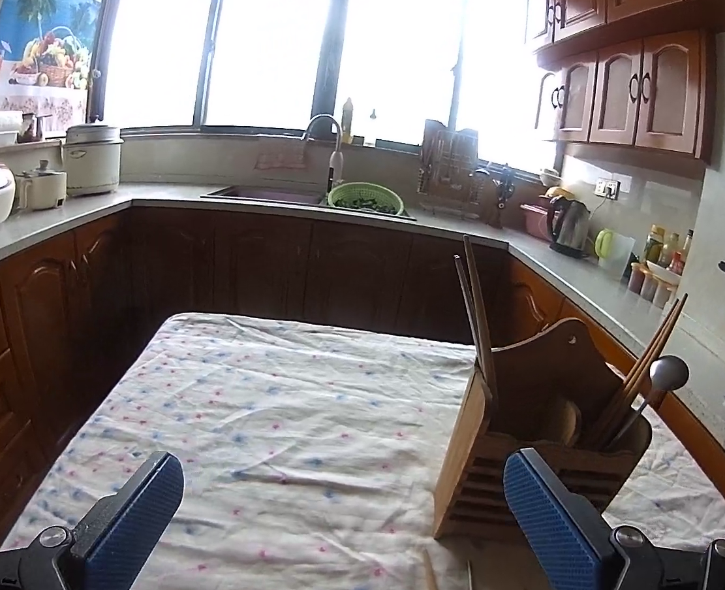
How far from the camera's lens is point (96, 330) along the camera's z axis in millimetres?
1179

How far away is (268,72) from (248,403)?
1.971 metres

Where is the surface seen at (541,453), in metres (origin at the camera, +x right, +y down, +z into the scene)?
(0.125, 0.105, 0.242)

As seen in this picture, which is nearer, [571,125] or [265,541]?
[265,541]

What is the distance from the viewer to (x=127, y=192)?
145.7 centimetres

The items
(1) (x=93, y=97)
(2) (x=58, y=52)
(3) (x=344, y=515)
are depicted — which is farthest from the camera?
(1) (x=93, y=97)

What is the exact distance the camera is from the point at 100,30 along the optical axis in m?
1.566

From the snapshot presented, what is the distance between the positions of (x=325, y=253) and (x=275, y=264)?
0.606 ft

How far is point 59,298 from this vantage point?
95.1 cm

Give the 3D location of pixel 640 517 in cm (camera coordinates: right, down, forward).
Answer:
(30.3, 22.4, 30.3)

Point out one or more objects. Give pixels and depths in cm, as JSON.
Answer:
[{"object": "wrinkled white tablecloth", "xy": [255, 432], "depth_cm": 37.0}, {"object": "green colander", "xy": [364, 198], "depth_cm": 169.5}, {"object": "steel kettle", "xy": [571, 227], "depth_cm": 143.6}, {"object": "larger white pot", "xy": [93, 158], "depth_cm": 127.2}, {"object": "tap", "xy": [335, 160], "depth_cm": 169.5}]

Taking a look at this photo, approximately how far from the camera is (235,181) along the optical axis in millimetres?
1830

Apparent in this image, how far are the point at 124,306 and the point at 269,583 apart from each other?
1.457m

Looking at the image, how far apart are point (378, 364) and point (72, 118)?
217.7 cm

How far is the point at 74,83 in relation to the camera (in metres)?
1.521

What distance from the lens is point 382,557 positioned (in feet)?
0.837

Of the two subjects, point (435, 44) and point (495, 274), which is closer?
point (495, 274)

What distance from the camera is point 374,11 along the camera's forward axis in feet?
5.759
